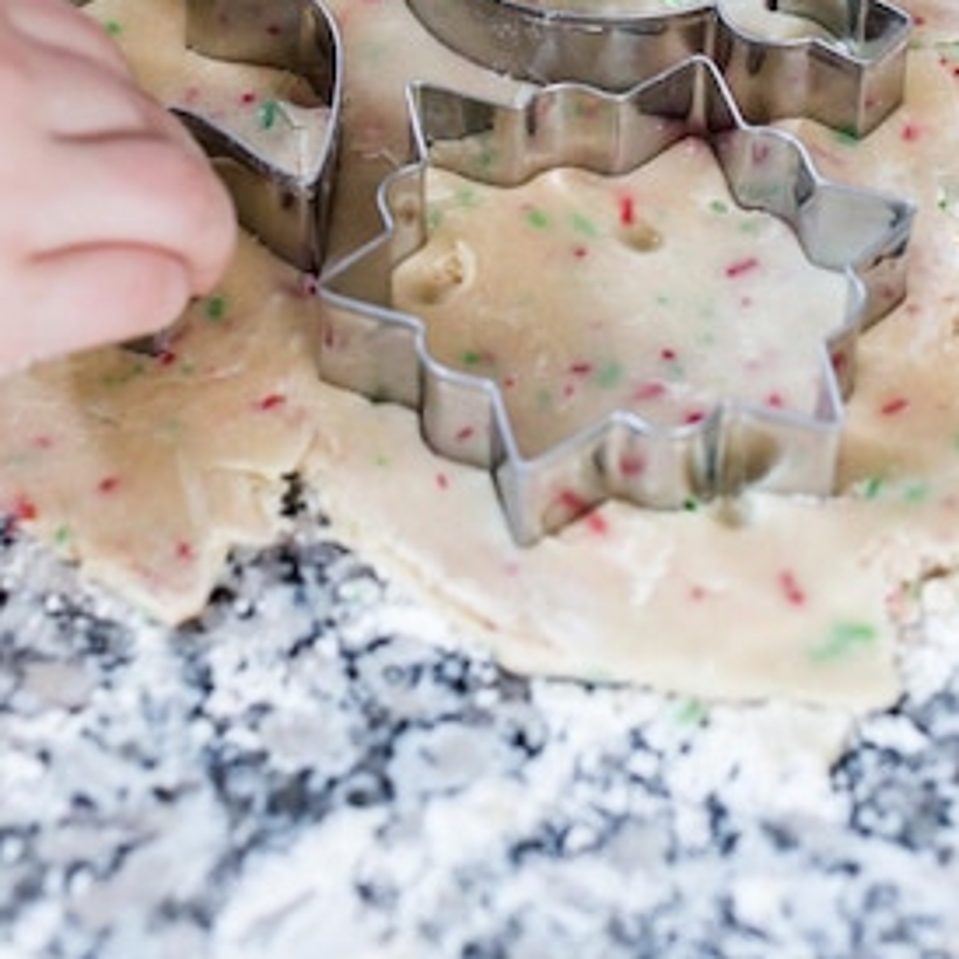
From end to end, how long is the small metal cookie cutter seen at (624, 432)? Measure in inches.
3.3 in end to end.
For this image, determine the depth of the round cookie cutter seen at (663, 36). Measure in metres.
I'd estimate 0.597 m.
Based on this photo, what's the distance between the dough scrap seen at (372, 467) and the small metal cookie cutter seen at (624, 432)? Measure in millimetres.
It's about 40 mm.
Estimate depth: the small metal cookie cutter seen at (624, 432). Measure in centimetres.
It's roughly 53.9 cm from the lens.
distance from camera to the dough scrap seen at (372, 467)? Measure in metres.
Approximately 0.553 m.
